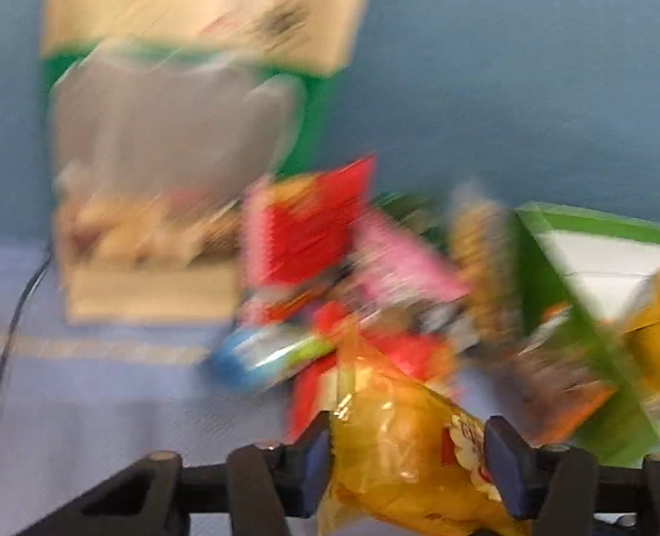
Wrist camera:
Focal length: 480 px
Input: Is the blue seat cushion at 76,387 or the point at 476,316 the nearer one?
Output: blue seat cushion at 76,387
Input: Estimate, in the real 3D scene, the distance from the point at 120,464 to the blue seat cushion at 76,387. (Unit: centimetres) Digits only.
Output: 5.3
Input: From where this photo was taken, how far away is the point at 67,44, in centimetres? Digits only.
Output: 20.9
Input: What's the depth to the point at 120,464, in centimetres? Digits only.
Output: 20.6
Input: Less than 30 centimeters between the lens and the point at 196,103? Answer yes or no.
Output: Yes.
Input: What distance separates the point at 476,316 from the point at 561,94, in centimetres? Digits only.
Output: 20.0
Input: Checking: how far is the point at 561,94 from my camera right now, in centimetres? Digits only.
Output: 33.2
